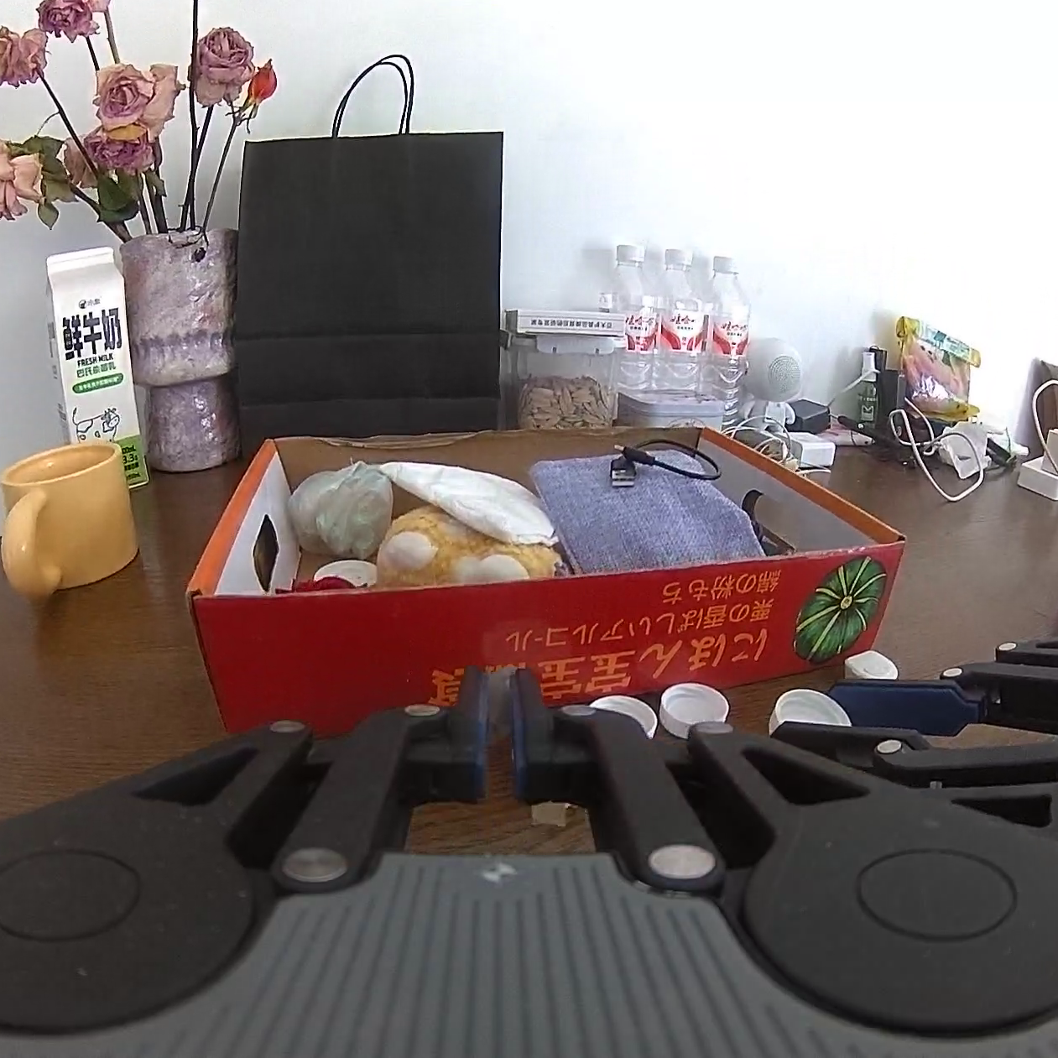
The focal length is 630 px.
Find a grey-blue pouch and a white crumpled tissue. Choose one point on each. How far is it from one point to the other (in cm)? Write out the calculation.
Grey-blue pouch: pixel (648, 513), depth ≈ 30.9 cm
White crumpled tissue: pixel (480, 496), depth ≈ 32.9 cm
Difference in the image plane ≈ 8.5 cm
Depth difference = 32.9 − 30.9 = 2.0 cm
Straight-line distance = √(difference in the image plane² + depth difference²) = √(8.5² + 2.0²) = 8.7 cm
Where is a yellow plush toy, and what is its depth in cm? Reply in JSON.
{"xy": [463, 552], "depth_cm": 29.8}
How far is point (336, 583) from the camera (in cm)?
28.6
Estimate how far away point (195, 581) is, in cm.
21.3
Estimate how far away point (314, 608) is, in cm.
21.2
